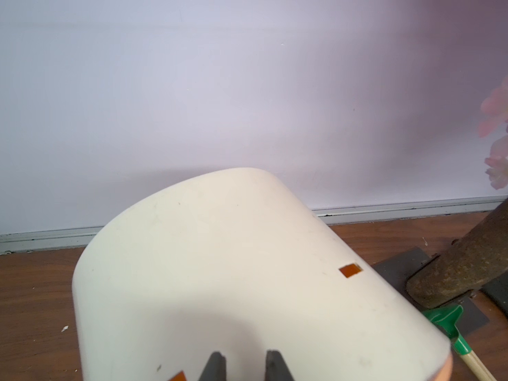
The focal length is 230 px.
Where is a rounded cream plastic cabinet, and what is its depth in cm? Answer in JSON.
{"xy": [233, 286], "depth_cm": 12.4}
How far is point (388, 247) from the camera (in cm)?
43.3
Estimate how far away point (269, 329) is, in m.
0.11
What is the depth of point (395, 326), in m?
0.11
